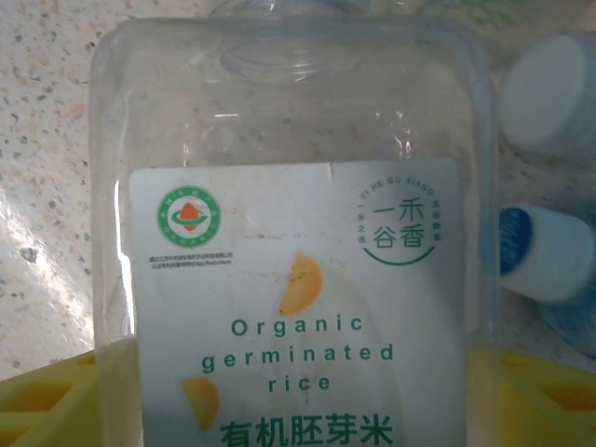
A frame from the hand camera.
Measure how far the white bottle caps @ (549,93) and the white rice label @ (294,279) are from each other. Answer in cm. 11.4 cm
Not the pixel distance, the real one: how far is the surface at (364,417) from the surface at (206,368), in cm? 2.9 cm
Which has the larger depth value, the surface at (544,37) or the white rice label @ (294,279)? The surface at (544,37)
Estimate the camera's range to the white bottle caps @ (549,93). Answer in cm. 12.0 cm
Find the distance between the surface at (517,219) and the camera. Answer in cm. 12.3 cm
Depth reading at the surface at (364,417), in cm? 6.4 cm
